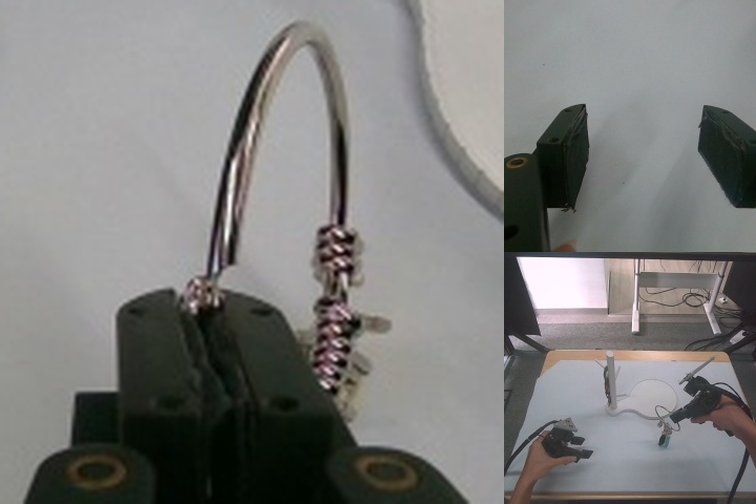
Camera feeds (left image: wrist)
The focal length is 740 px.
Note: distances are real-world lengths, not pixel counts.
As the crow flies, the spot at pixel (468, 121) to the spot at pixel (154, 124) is 11.7 cm.
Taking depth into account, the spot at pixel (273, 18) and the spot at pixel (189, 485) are 25.5 cm apart.
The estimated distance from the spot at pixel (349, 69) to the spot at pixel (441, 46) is 3.4 cm.
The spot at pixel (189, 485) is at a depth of 7.9 cm.
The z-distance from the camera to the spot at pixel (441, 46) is 27.7 cm.
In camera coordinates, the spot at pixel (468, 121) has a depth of 26.9 cm.
